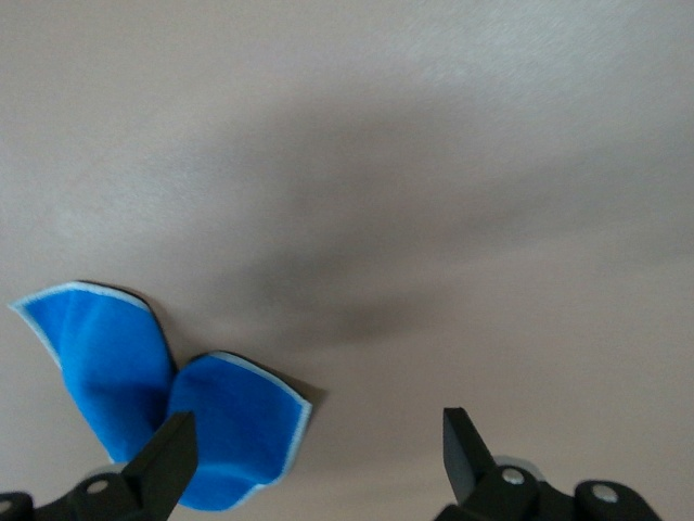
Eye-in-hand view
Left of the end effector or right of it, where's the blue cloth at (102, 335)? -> Should be left.
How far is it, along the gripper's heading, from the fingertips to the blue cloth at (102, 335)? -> Still 11.9 cm.
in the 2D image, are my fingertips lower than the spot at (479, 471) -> No.
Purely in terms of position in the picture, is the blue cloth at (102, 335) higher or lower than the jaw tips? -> In the picture, the blue cloth at (102, 335) appears higher than the jaw tips.
